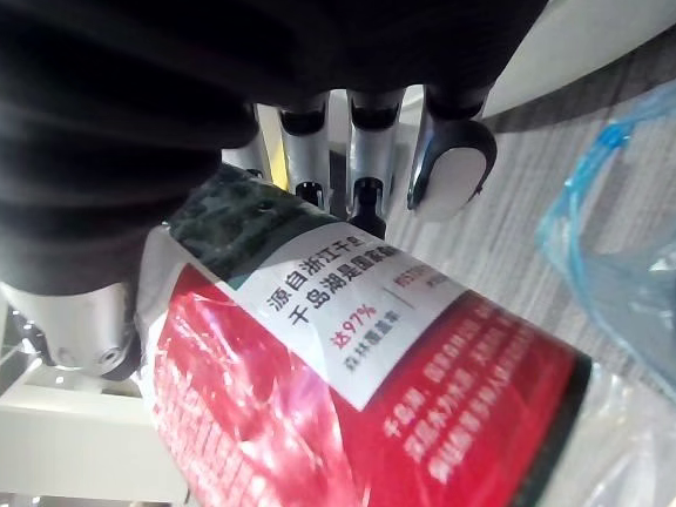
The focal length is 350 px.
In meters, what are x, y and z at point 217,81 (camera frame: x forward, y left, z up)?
(0.050, 0.017, 0.025)

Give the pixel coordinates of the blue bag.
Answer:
(627,268)

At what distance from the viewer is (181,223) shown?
0.09 metres

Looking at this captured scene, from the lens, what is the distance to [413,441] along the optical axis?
60mm

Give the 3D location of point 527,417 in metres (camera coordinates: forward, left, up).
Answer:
(0.062, -0.032, -0.028)

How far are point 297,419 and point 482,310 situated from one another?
0.04 metres

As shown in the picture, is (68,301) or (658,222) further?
(658,222)

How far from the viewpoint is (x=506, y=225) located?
75.5cm

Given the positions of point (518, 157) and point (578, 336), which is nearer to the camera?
point (578, 336)

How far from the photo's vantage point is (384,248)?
0.286 feet

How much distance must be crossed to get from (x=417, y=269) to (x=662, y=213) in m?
0.60

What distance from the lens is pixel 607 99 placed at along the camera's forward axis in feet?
2.03

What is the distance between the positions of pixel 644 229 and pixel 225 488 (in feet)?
2.11

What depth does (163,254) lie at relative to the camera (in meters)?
0.09

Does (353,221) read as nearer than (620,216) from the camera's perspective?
Yes

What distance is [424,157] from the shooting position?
9.7cm

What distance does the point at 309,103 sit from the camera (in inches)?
4.92

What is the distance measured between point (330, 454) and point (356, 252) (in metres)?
0.04
